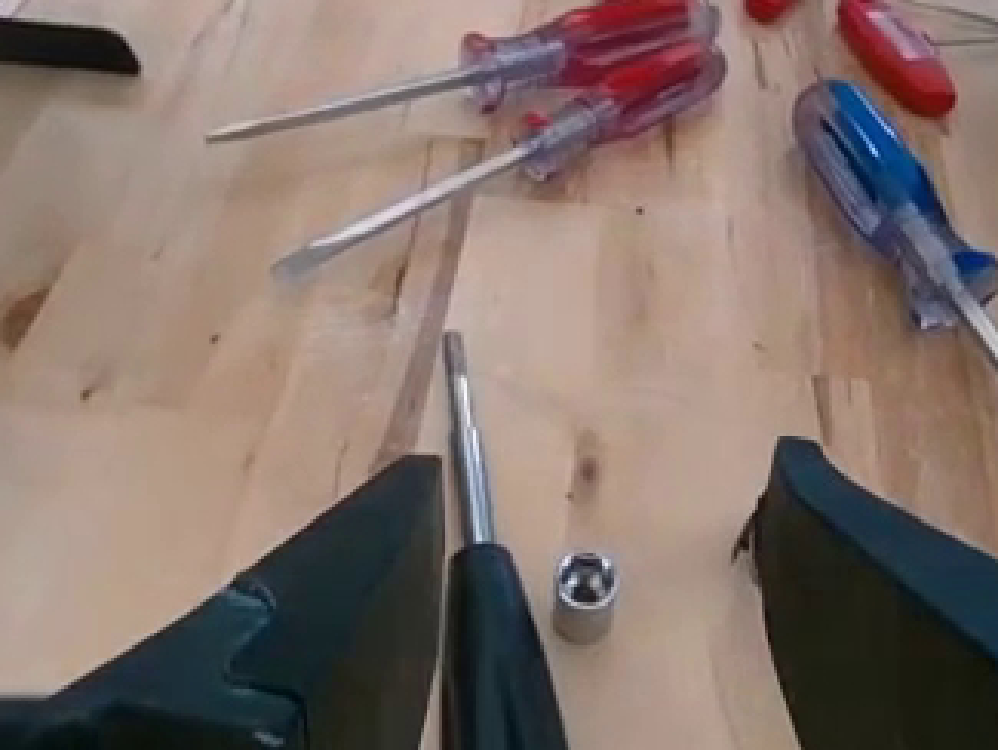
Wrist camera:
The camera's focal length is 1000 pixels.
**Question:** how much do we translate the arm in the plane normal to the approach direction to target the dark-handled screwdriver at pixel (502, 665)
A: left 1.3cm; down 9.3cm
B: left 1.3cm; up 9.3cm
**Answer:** A

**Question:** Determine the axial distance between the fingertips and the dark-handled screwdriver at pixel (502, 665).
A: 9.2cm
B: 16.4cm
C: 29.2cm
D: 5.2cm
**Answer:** A

